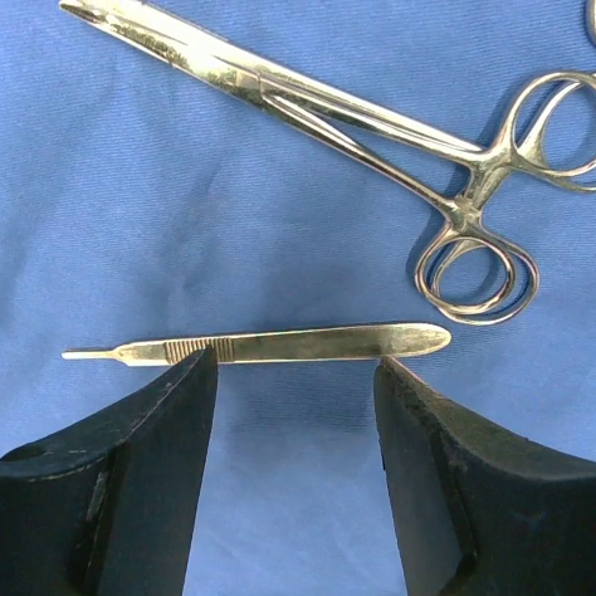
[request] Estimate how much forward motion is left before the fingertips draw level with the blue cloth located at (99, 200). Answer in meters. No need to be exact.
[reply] 0.02 meters
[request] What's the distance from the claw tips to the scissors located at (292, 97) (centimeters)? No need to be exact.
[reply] 8 centimeters
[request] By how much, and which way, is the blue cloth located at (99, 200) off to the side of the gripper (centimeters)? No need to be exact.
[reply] Left 5 centimeters
